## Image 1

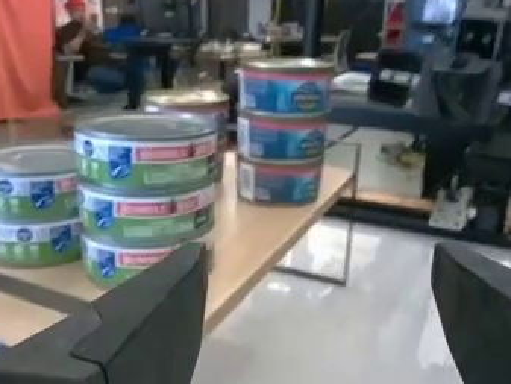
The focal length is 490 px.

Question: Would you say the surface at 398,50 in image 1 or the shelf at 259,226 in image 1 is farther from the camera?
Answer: The surface at 398,50 in image 1, it's more distant.

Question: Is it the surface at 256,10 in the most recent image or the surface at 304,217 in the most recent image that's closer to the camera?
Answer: That would be the surface at 304,217 in the most recent image.

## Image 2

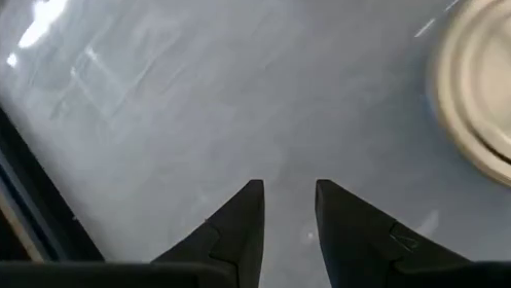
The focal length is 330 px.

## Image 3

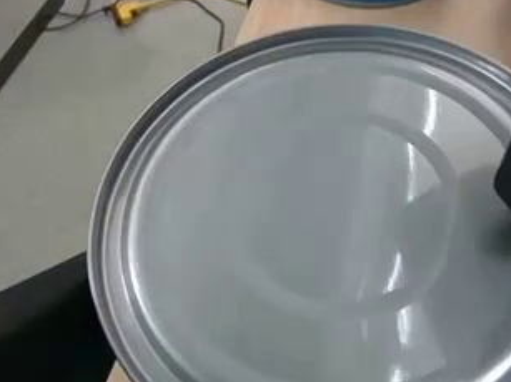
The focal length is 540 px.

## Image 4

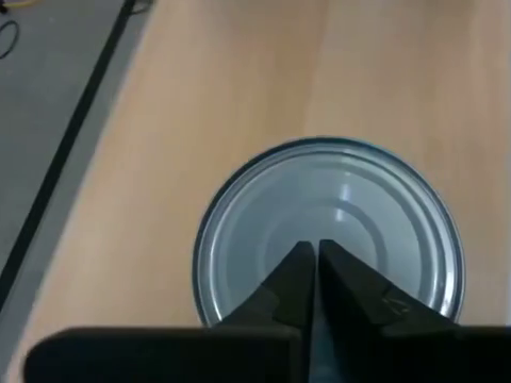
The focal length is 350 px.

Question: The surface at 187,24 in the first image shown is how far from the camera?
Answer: 4583 mm or so.

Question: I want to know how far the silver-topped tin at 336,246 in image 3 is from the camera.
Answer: That's 83 mm.

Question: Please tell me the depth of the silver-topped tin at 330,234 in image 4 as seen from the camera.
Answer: That's 113 mm.

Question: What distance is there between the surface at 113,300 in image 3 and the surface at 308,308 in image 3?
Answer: Roughly 29 mm in a straight line.

